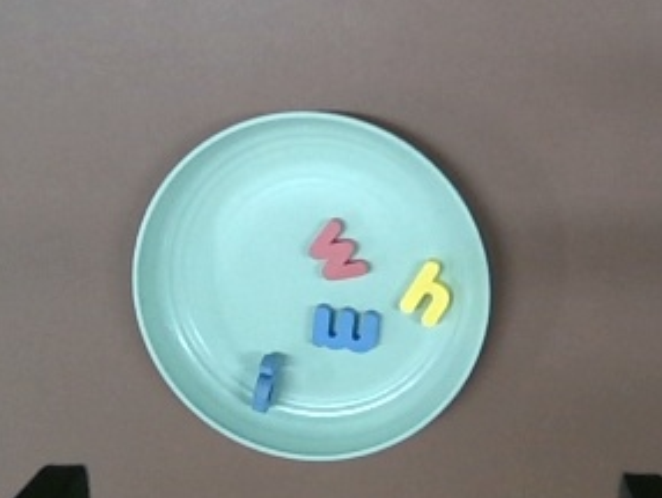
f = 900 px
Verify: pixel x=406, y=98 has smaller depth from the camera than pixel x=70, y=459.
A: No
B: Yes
B
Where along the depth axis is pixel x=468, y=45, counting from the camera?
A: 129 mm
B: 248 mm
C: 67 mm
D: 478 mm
D
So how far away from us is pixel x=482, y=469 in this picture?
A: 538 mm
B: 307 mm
A
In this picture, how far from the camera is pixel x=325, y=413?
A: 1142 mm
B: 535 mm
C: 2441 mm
B
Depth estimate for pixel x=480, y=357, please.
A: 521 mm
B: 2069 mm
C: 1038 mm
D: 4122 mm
A
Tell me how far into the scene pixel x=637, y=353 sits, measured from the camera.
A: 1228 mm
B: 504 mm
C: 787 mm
B
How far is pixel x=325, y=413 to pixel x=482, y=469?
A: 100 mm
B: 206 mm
A
